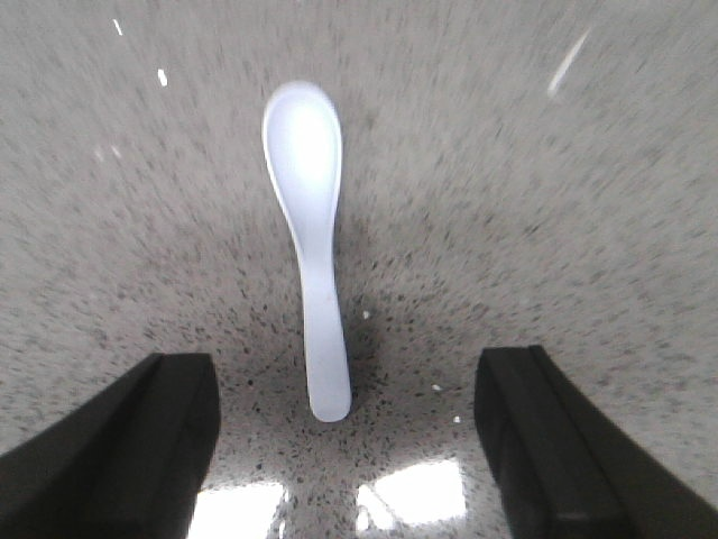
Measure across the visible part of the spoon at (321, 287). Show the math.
Actual size ≈ 16.2 cm
Endpoints: (294, 82), (339, 419)
Size in pixels = √((339 - 294)² + (419 - 82)²) = 340 px
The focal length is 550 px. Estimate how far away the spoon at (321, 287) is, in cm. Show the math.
Distance = focal length · actual size / size in pixels = 550 · 16.2 / 340 = 26.2 cm
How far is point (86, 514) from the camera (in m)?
0.071
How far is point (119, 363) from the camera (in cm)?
25.5
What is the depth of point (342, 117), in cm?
29.5
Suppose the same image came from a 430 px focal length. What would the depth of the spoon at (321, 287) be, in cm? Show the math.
Distance = focal length · actual size / size in pixels = 430 · 16.2 / 340 = 20.5 cm
